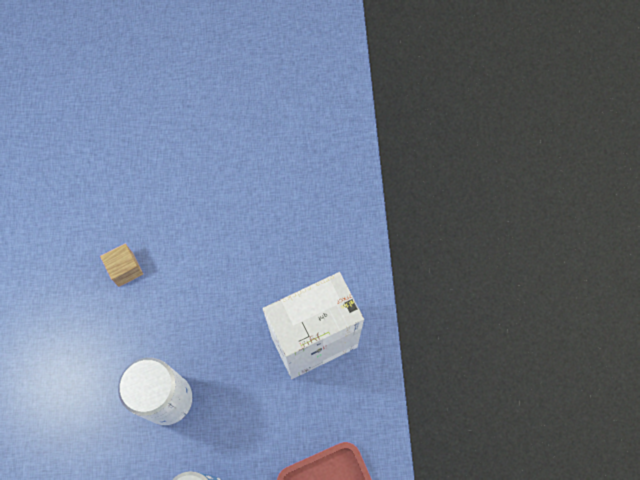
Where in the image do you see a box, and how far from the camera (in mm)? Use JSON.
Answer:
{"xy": [314, 325], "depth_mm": 798}

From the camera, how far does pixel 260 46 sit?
3.652 ft

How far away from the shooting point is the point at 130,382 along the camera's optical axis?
81.6 cm

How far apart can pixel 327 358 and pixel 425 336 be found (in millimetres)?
770

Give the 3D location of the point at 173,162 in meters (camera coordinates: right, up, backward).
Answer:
(-0.215, 0.114, -1.046)

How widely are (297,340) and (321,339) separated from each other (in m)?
0.027

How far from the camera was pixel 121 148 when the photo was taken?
1054mm

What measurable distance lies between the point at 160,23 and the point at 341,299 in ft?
1.932

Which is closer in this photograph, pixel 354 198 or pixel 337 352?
pixel 337 352

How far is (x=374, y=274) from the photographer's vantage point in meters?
0.986

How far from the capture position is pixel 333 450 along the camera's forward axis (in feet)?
2.939

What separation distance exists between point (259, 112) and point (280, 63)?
0.299 ft

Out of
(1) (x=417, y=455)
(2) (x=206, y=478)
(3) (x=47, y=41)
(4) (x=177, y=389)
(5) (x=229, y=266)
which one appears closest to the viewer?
(2) (x=206, y=478)

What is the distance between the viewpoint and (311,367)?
3.037 feet

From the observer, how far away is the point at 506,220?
1749 millimetres

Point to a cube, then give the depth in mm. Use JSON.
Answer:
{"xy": [121, 265], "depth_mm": 952}

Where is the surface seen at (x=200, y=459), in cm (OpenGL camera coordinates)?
(-15.1, -27.8, -90.4)

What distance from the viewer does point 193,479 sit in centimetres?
76.8

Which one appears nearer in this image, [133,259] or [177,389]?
[177,389]
